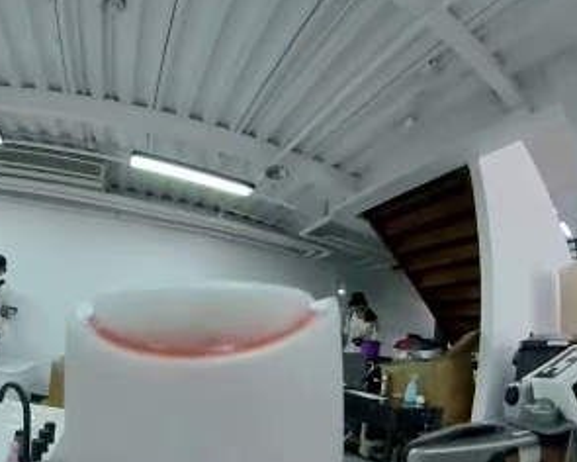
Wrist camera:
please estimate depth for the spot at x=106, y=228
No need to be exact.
Somewhere near 316 cm.
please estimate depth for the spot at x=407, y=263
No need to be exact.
Somewhere near 374 cm.
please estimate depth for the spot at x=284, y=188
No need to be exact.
Somewhere near 335 cm.
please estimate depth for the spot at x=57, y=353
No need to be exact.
Somewhere near 236 cm.
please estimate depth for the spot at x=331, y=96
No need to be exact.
Somewhere near 223 cm.
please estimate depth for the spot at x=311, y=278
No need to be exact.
Somewhere near 455 cm.
